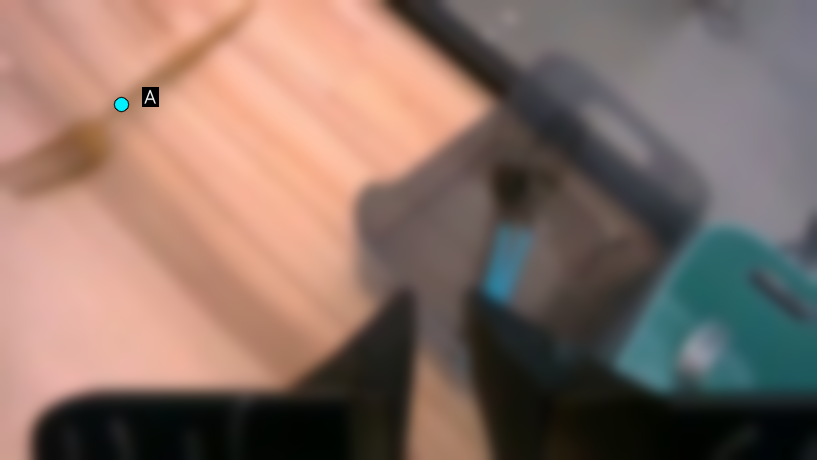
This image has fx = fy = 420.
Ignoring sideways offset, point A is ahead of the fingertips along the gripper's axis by 19.0 cm.
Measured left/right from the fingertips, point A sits 20.0 cm to the left.
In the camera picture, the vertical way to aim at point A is up.
